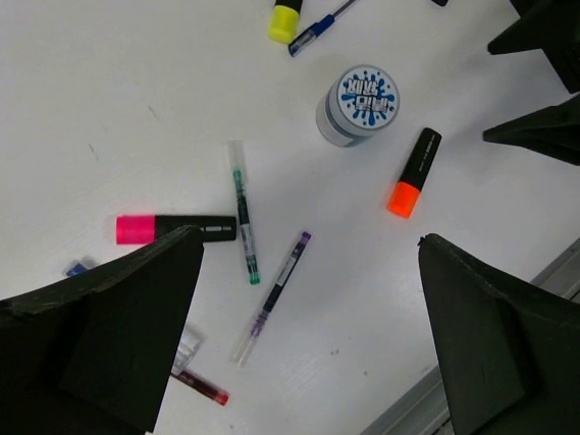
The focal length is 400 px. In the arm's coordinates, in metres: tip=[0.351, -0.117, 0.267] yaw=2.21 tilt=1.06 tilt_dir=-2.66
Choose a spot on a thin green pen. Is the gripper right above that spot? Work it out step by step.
Thin green pen: pixel (236, 159)
Spot straight below the gripper: (251, 248)
Gap right in the picture: about -0.017 m
Gap up in the picture: about 0.088 m
Picture right, in the arm's axes = (cos(yaw), sin(yaw)) = (cos(2.21), sin(2.21)) = (-0.597, 0.803)
Picture up, in the arm's axes = (-sin(yaw), cos(yaw)) = (-0.803, -0.597)
Move = gap right * picture right + gap up * picture up = -0.017 * (-0.597, 0.803) + 0.088 * (-0.803, -0.597) = (-0.061, -0.066) m
Goal = tip + move = (0.351, -0.117) + (-0.061, -0.066) = (0.290, -0.183) m
Distance to move = sqrt((-0.061)^2 + (-0.066)^2) = 0.090 m
Lined up (within 0.02 m)? 0.090 >= 0.02, so no
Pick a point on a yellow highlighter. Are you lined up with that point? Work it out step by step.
Yellow highlighter: pixel (281, 32)
Spot straight below the gripper: (251, 248)
Gap right in the picture: about 0.021 m
Gap up in the picture: about 0.220 m
Picture right, in the arm's axes = (cos(yaw), sin(yaw)) = (cos(2.21), sin(2.21)) = (-0.597, 0.803)
Picture up, in the arm's axes = (-sin(yaw), cos(yaw)) = (-0.803, -0.597)
Move = gap right * picture right + gap up * picture up = 0.021 * (-0.597, 0.803) + 0.220 * (-0.803, -0.597) = (-0.189, -0.114) m
Goal = tip + move = (0.351, -0.117) + (-0.189, -0.114) = (0.162, -0.231) m
Distance to move = sqrt((-0.189)^2 + (-0.114)^2) = 0.221 m
Lined up (within 0.02 m)? 0.221 >= 0.02, so no
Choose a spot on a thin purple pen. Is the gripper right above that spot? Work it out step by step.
Thin purple pen: pixel (248, 342)
Spot straight below the gripper: (251, 248)
Gap right in the picture: about 0.001 m
Gap up in the picture: about -0.089 m
Picture right, in the arm's axes = (cos(yaw), sin(yaw)) = (cos(2.21), sin(2.21)) = (-0.597, 0.803)
Picture up, in the arm's axes = (-sin(yaw), cos(yaw)) = (-0.803, -0.597)
Move = gap right * picture right + gap up * picture up = 0.001 * (-0.597, 0.803) + (-0.089) * (-0.803, -0.597) = (0.071, 0.054) m
Goal = tip + move = (0.351, -0.117) + (0.071, 0.054) = (0.422, -0.063) m
Distance to move = sqrt(0.071^2 + 0.054^2) = 0.089 m
Lined up (within 0.02 m)? 0.089 >= 0.02, so no
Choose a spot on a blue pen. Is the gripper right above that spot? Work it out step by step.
Blue pen: pixel (307, 37)
Spot straight below the gripper: (251, 248)
Gap right in the picture: about 0.049 m
Gap up in the picture: about 0.222 m
Picture right, in the arm's axes = (cos(yaw), sin(yaw)) = (cos(2.21), sin(2.21)) = (-0.597, 0.803)
Picture up, in the arm's axes = (-sin(yaw), cos(yaw)) = (-0.803, -0.597)
Move = gap right * picture right + gap up * picture up = 0.049 * (-0.597, 0.803) + 0.222 * (-0.803, -0.597) = (-0.208, -0.093) m
Goal = tip + move = (0.351, -0.117) + (-0.208, -0.093) = (0.143, -0.210) m
Distance to move = sqrt((-0.208)^2 + (-0.093)^2) = 0.228 m
Lined up (within 0.02 m)? 0.228 >= 0.02, so no
